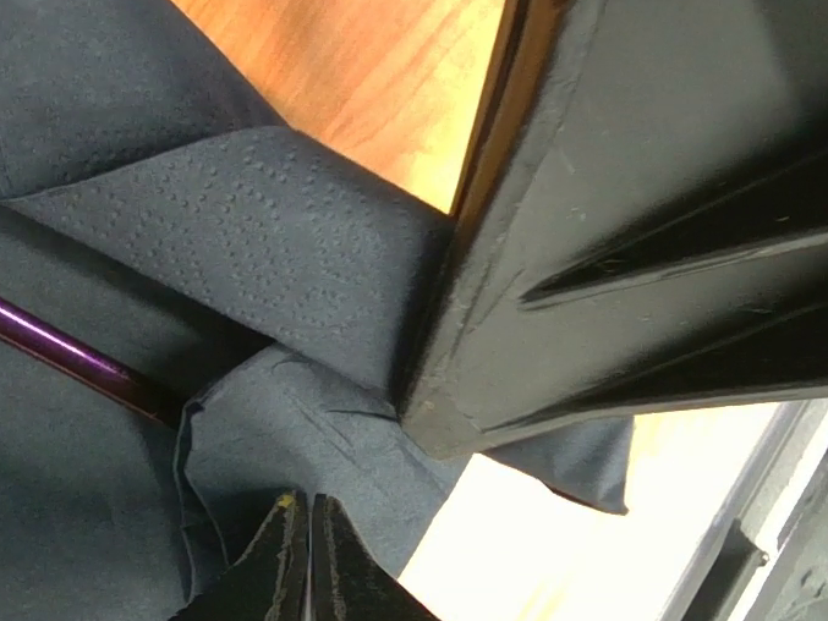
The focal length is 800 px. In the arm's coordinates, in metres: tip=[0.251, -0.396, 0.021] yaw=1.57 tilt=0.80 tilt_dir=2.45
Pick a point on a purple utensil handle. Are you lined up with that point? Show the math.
Purple utensil handle: at (49, 347)
Where the gripper would land if lowered straight down: (285, 499)
Offset right in the image ~ -0.043 m
Offset up in the image ~ 0.036 m
Image right, in the arm's axes = (cos(yaw), sin(yaw)) = (cos(1.57), sin(1.57)) = (0.001, 1.000)
Image up, in the arm's axes = (-sin(yaw), cos(yaw)) = (-1.000, 0.001)
Move = offset right * image right + offset up * image up = -0.043 * (0.001, 1.000) + 0.036 * (-1.000, 0.001) = (-0.036, -0.043) m
New position = tip + move = (0.251, -0.396) + (-0.036, -0.043) = (0.215, -0.439) m
Length of the move = sqrt((-0.036)**2 + (-0.043)**2) = 0.056 m
Lined up (within 0.02 m)? 0.056 >= 0.02, so no
